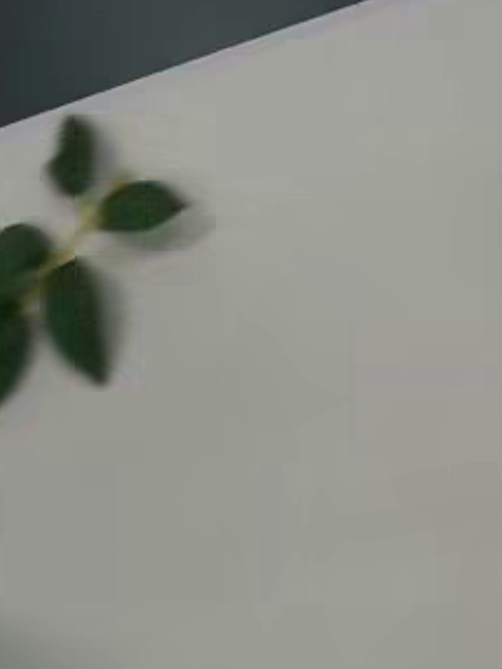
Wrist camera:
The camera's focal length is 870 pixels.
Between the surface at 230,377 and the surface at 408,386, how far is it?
I get 7.4 cm.
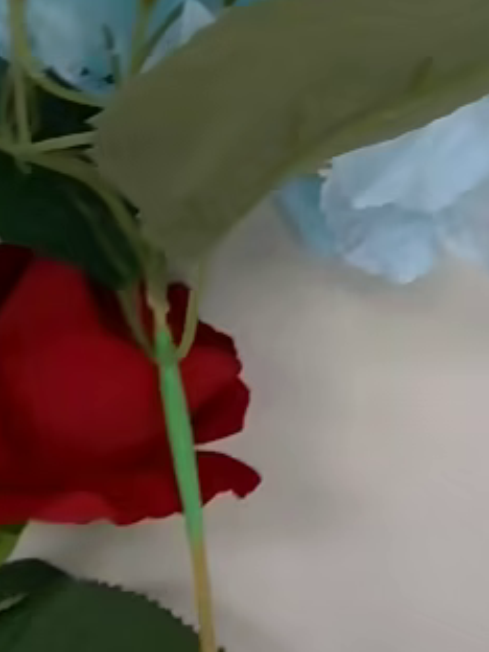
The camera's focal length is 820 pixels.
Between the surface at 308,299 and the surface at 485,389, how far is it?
I get 5.2 cm.
